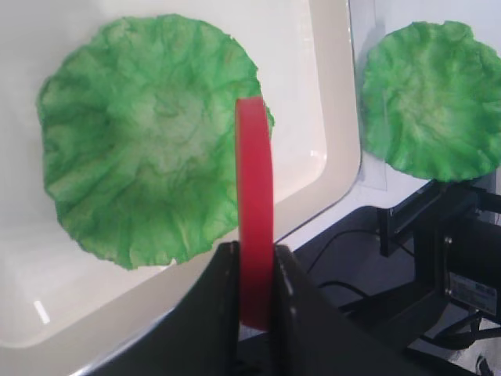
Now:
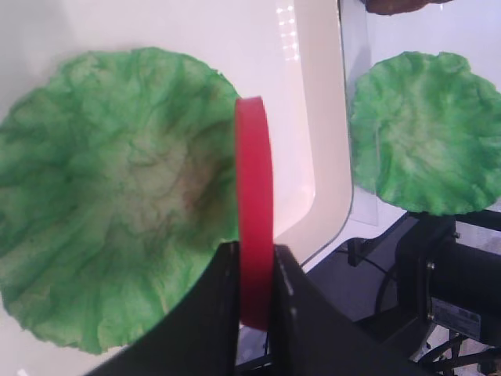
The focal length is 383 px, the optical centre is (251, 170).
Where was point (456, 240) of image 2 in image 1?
[478, 217]
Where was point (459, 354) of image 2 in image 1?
[480, 328]
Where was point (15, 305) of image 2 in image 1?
[66, 219]
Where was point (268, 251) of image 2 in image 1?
on the gripper
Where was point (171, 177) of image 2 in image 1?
[191, 128]
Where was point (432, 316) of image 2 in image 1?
[450, 291]
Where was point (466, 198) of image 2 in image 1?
[472, 163]
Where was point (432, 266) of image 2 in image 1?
[449, 241]
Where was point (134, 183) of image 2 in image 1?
[159, 130]
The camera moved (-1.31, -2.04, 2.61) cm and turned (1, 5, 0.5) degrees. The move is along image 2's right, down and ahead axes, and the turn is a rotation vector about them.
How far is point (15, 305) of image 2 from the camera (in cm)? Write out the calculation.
Same point in image 1: (66, 219)
Lens distortion: small
With the camera's turn undone = (66, 219) rotated by (-1, -5, -0.5) degrees = (23, 230)
Disparity in y = 230 - 305 = -75 px
Pixels from centre = 230 - 170 = 60 px
Depth = (focal length * move down - pixels from centre * move ahead) / disparity = (383 * (-2.04) - 60 * 2.61) / (-75) = (-781.32 - 156.6) / (-75) = -937.92 / (-75) = 12.5 cm
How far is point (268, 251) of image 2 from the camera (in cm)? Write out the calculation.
Same point in image 1: it moves with the camera, so can't triangulate
Depth by eye ≈ 10.0 cm
